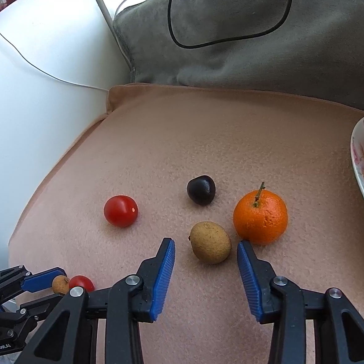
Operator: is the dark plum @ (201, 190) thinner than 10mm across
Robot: nope
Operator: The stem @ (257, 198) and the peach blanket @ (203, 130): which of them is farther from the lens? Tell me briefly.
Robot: The peach blanket is further.
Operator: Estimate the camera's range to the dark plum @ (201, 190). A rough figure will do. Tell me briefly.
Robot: 152mm, roughly.
